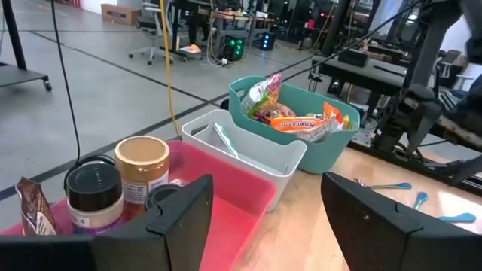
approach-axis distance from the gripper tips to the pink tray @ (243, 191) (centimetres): 22
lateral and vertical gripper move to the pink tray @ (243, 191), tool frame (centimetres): left by 1, down by 15
